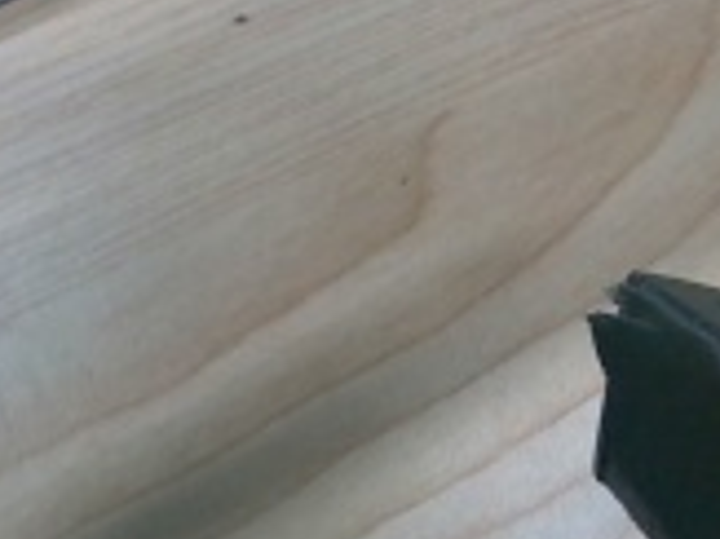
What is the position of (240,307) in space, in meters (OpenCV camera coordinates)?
(-0.017, 0.005, 0.137)

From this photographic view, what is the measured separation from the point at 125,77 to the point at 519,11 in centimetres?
6.2

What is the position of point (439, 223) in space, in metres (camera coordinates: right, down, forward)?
(0.011, -0.007, 0.145)

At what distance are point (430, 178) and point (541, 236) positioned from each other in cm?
1.8

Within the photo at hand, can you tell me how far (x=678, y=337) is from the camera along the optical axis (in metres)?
0.10

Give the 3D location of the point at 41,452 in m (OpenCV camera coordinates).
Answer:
(-0.044, 0.025, 0.126)

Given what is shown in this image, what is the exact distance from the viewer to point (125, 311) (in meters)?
0.13

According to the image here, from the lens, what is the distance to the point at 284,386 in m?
0.13

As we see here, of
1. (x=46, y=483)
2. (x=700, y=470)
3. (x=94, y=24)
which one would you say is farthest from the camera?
(x=94, y=24)

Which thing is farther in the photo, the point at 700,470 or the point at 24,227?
the point at 24,227

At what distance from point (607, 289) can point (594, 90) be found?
0.03 metres

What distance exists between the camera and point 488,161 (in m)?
0.15

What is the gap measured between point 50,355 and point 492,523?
66mm

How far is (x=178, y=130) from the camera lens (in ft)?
0.47

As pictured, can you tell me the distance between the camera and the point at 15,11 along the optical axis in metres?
0.14

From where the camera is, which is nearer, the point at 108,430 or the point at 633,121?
the point at 108,430

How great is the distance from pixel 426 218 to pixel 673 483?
0.06 meters

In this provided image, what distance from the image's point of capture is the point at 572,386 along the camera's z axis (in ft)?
0.47

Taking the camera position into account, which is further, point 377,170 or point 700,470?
point 377,170

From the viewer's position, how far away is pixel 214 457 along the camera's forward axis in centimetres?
13.0

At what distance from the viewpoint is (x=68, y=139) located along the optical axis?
0.14 meters

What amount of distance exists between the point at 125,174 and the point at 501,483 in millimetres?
70

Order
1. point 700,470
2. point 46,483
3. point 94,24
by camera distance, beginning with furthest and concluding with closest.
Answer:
1. point 94,24
2. point 46,483
3. point 700,470
